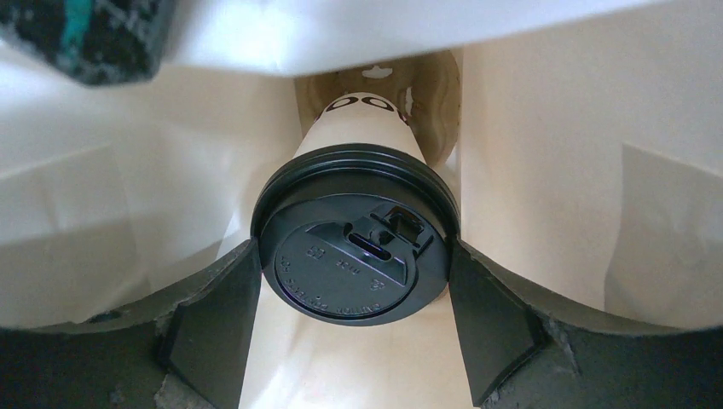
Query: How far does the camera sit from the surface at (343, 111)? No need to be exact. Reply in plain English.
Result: The estimated depth of the surface at (343, 111) from the camera is 19 centimetres.
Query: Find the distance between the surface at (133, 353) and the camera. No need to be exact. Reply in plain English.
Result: From the lens, the surface at (133, 353) is about 6 centimetres away.
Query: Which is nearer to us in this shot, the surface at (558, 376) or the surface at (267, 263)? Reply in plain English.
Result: Of the two, the surface at (558, 376) and the surface at (267, 263), the one nearest the camera is the surface at (558, 376).
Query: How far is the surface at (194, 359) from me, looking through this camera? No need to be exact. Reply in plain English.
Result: In camera coordinates, the surface at (194, 359) has a depth of 8 centimetres.
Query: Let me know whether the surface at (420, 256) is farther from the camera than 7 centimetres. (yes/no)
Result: yes
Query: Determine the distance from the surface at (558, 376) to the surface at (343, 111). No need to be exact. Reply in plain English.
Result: The distance from the surface at (558, 376) to the surface at (343, 111) is 15 centimetres.
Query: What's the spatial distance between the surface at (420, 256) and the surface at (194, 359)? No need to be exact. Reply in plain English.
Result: distance from the surface at (420, 256) to the surface at (194, 359) is roughly 8 centimetres
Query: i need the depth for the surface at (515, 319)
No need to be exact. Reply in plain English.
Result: The depth at the surface at (515, 319) is 8 centimetres.
